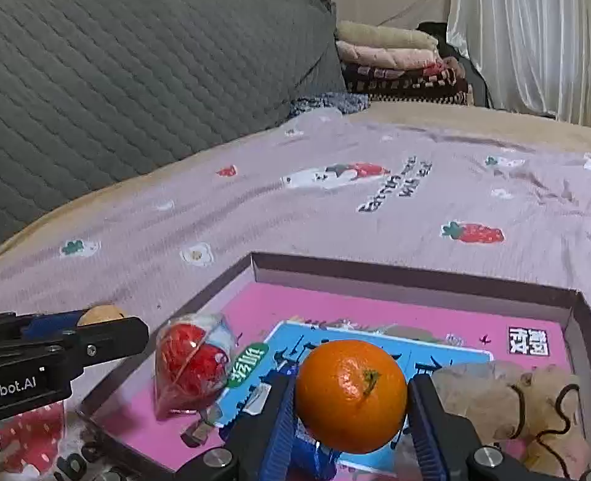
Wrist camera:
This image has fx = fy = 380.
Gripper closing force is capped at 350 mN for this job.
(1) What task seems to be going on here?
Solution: A robot gripper is picking up or placing an orange fruit at a shallow pink-lined box.
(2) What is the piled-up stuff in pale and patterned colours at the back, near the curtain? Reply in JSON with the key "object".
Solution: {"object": "stack of folded blankets"}
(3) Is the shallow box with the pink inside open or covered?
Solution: Open, with no cover on
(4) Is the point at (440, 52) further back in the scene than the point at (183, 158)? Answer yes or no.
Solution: Yes
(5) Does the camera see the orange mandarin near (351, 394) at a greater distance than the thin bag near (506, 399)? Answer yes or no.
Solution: No
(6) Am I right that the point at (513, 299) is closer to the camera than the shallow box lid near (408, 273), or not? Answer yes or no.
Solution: Yes
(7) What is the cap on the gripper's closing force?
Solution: 350 mN
